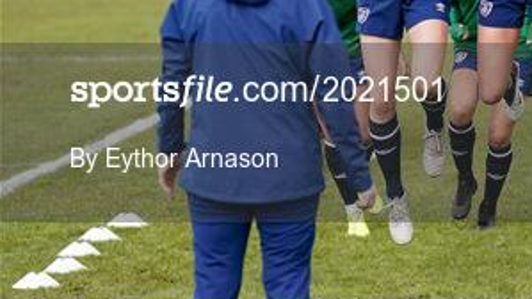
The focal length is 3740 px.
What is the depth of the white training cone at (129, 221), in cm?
2082.8
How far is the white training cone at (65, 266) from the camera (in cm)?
1835.9
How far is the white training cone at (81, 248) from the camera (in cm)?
1907.8
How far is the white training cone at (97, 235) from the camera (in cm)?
1995.3
